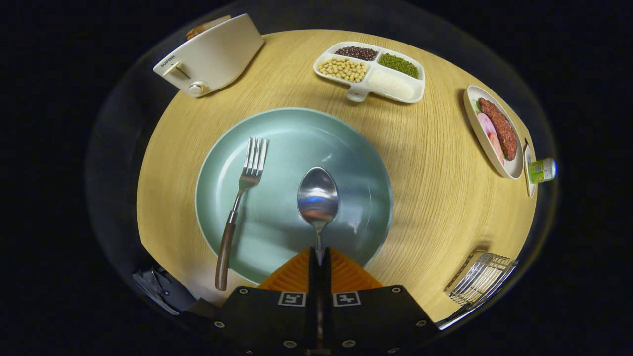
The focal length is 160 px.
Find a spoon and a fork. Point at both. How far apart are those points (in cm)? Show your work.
Spoon: at (317, 194), depth ~ 15.4 cm
Fork: at (255, 147), depth ~ 16.7 cm
Gap across the image ~ 9.1 cm
Depth gap = 16.7 - 15.4 = 1.3 cm
Total distance = sqrt(gap across the image**2 + depth gap**2) = sqrt(9.1**2 + 1.3**2) = 9.2 cm
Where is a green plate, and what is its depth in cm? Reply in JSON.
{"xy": [313, 140], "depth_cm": 16.5}
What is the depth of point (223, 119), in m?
0.195
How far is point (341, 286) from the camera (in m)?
0.077
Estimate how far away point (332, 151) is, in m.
0.161
